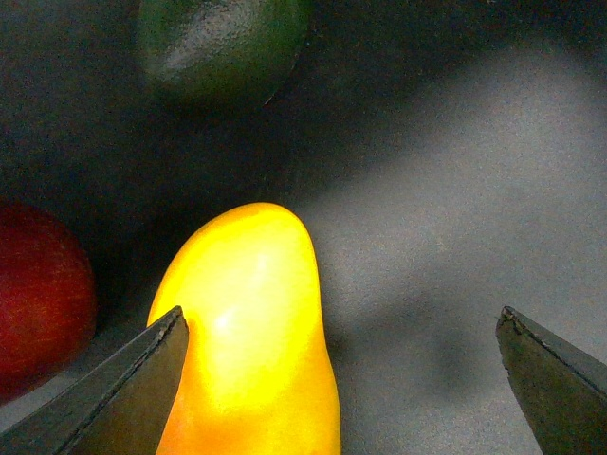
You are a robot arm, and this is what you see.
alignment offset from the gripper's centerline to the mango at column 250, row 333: left 1 inch, down 0 inches
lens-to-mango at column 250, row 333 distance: 4 inches
